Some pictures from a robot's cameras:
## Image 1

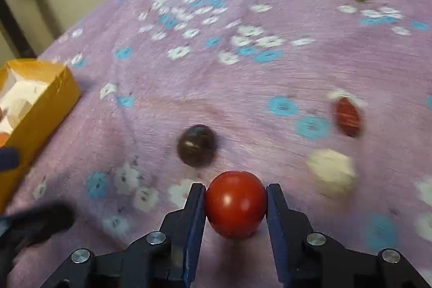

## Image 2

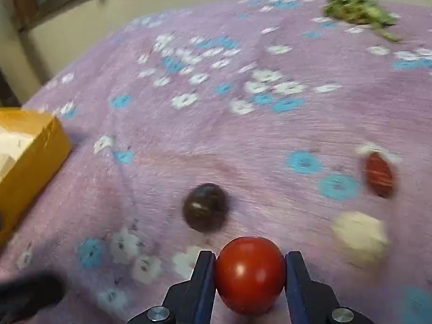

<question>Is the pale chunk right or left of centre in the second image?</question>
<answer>right</answer>
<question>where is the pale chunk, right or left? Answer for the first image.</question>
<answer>right</answer>
